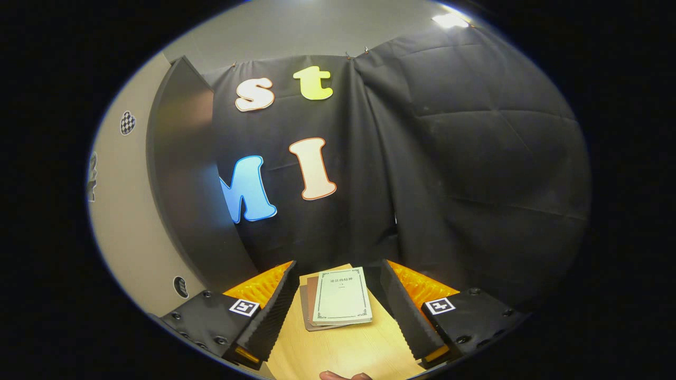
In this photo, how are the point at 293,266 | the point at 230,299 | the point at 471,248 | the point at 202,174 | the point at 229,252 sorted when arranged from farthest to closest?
the point at 471,248 → the point at 229,252 → the point at 202,174 → the point at 293,266 → the point at 230,299

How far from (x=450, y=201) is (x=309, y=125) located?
0.708 meters

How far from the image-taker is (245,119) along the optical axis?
0.595 m

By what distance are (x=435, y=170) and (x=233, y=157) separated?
814mm

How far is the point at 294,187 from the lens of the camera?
72.6 cm

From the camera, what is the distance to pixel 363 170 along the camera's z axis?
75.3cm

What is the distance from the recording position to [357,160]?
0.751m

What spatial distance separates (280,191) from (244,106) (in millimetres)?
481

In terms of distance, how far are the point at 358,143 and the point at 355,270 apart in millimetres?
606

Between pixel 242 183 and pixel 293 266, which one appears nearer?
pixel 293 266

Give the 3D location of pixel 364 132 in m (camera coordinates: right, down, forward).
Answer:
(0.117, -0.319, 0.723)

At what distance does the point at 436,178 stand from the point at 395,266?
57.0 cm

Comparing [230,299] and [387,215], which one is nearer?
[230,299]

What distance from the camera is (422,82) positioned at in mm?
469

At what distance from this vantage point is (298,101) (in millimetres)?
691

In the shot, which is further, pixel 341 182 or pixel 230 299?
pixel 341 182

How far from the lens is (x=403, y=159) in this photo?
0.641m

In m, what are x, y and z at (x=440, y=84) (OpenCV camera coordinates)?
(0.383, -0.466, 0.416)

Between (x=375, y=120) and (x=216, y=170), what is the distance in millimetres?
677

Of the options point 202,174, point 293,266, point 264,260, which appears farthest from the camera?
point 264,260

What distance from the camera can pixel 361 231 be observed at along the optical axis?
0.812m

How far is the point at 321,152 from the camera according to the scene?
743 millimetres

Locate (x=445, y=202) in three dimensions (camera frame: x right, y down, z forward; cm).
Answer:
(41.5, 3.7, 56.2)
